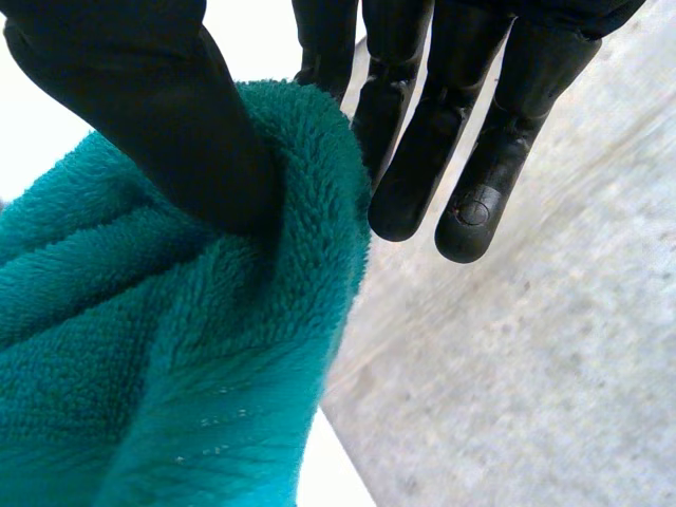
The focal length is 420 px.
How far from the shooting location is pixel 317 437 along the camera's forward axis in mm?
709

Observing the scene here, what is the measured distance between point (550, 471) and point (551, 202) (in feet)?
1.36

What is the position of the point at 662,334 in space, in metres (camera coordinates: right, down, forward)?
(0.461, 0.118, 0.579)

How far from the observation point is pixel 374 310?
783mm

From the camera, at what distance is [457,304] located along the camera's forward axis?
0.72 metres

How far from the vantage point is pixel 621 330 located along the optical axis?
601mm

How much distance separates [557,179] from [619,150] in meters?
0.10

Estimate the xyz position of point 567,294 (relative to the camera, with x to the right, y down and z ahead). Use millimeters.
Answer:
(364, 69, 644)

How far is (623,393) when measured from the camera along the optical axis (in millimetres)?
582

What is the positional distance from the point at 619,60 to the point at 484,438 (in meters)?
0.67

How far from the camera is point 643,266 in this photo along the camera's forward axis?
60.9 centimetres

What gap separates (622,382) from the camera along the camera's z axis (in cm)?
58.5

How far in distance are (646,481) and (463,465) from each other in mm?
238

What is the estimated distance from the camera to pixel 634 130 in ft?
2.16

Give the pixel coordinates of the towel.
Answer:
[160, 370]
